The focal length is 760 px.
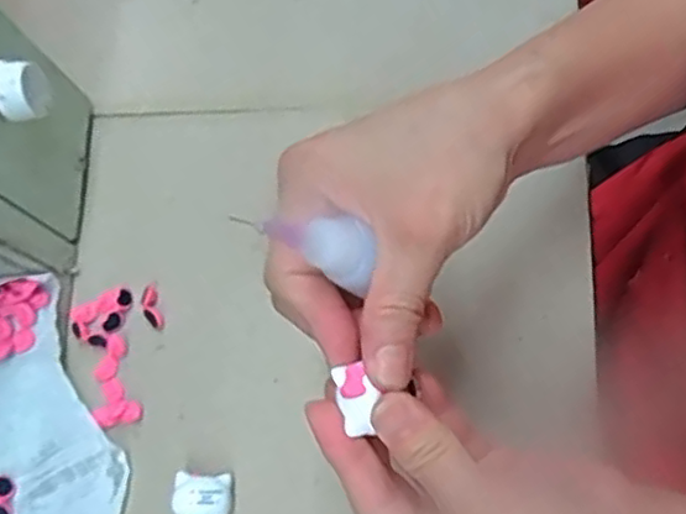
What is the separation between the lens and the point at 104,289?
1.395ft

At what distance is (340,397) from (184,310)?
169 millimetres

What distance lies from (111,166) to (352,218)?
22.4 centimetres

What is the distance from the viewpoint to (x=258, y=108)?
458 mm

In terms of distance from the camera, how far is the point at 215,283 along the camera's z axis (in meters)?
0.42

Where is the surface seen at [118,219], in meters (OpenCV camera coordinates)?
(-0.113, -0.017, 0.438)

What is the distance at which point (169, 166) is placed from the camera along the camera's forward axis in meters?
0.45

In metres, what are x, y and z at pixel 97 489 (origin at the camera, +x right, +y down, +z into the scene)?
(-0.114, 0.114, 0.382)

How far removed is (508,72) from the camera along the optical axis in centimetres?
28.6

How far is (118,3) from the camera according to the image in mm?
502

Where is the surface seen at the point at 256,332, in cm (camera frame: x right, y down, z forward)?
(-4.1, 4.1, 40.8)

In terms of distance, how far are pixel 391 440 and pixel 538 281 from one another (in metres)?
0.14

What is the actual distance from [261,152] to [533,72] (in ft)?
0.64

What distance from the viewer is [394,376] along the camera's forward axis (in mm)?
261

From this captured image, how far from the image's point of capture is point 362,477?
0.26 metres

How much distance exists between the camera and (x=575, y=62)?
291 millimetres
